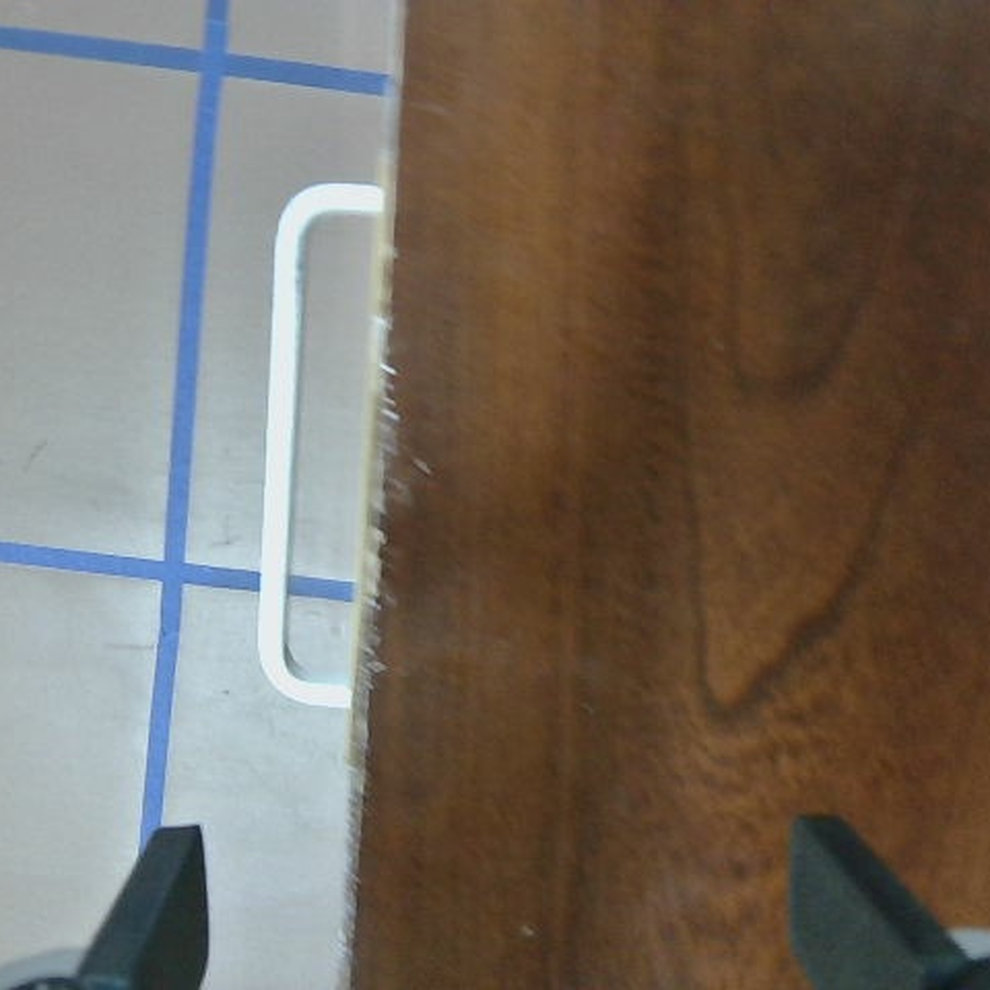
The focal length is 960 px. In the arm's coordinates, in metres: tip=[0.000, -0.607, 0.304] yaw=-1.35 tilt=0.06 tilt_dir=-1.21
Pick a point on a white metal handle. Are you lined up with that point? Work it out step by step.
White metal handle: pixel (279, 475)
Spot straight below the gripper: (443, 671)
Error right in the picture ≈ -0.063 m
Error up in the picture ≈ 0.039 m
Picture right, in the arm's axes = (cos(yaw), sin(yaw)) = (cos(-1.35), sin(-1.35)) = (0.219, -0.976)
Picture up, in the arm's axes = (-sin(yaw), cos(yaw)) = (0.976, 0.219)
Move = error right * picture right + error up * picture up = -0.063 * (0.219, -0.976) + 0.039 * (0.976, 0.219) = (0.024, 0.070) m
New position = tip + move = (0.000, -0.607) + (0.024, 0.070) = (0.024, -0.537) m
Length of the move = sqrt(0.024^2 + 0.070^2) = 0.074 m
Lined up (within 0.02 m)? 0.074 >= 0.02, so no
